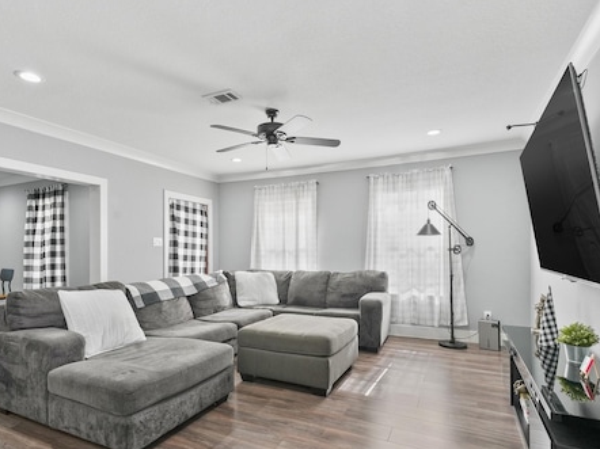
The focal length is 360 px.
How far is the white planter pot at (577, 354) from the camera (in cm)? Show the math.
Edges: (561, 349), (590, 349)
Actual size ≈ 14.0 cm
Apparent size = 590 - 561 = 29 px
Distance from the camera = focal length * actual size / apparent size = 360 * 14.0 / 29 = 173.8 cm
